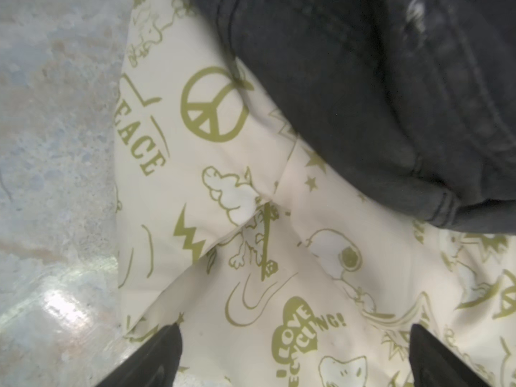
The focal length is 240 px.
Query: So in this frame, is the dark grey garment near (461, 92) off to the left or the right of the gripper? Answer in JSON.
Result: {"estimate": "right"}
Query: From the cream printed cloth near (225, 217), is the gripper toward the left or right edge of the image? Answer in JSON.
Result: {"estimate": "right"}
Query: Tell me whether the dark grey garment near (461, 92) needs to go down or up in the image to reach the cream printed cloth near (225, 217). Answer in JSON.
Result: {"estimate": "down"}
